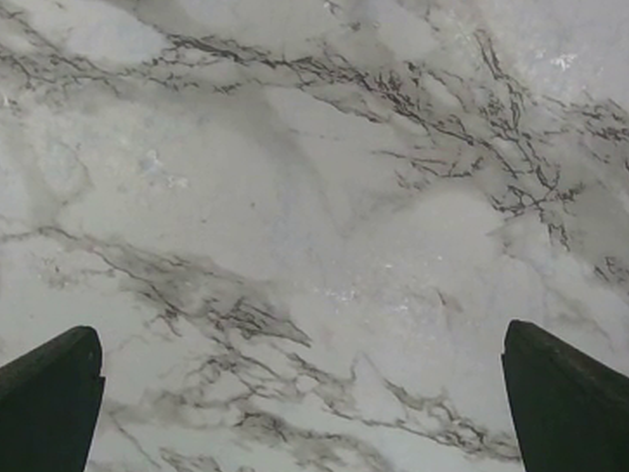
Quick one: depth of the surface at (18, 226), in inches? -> 12.6 inches
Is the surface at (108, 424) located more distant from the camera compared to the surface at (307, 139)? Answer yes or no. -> yes
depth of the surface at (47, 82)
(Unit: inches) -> 11.7 inches
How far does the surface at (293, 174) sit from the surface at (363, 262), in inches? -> 2.0 inches
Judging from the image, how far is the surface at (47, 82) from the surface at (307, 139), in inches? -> 4.6 inches
